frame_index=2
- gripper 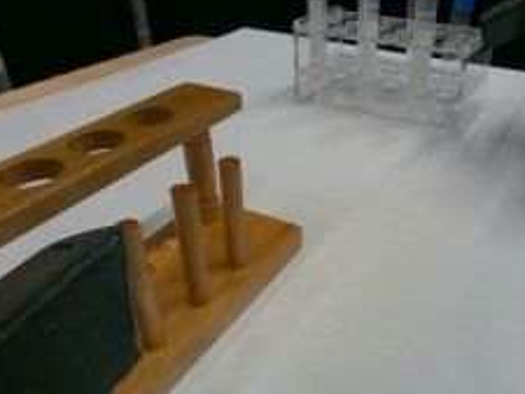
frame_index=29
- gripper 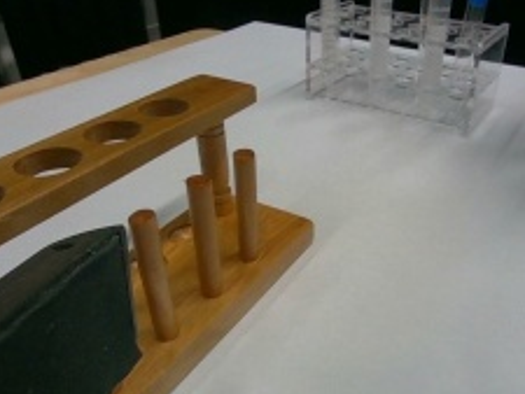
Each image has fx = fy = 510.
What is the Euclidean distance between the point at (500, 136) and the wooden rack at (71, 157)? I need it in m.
0.33
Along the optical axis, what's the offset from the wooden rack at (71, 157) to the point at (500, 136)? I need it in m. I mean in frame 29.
0.19
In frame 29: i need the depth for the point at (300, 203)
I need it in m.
0.32
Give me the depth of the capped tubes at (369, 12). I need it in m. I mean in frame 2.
0.41
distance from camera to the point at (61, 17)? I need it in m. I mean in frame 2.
2.38
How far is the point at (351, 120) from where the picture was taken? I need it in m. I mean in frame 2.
0.44
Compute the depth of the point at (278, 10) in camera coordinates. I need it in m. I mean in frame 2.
1.39
